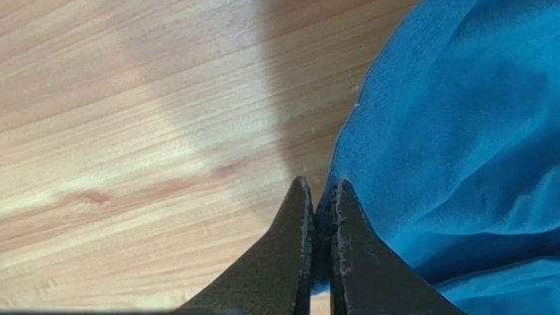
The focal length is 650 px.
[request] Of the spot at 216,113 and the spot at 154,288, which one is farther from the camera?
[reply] the spot at 154,288
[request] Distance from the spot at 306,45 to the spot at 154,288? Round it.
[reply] 15cm
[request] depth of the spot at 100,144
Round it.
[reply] 26cm
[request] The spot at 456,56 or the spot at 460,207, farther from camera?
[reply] the spot at 460,207
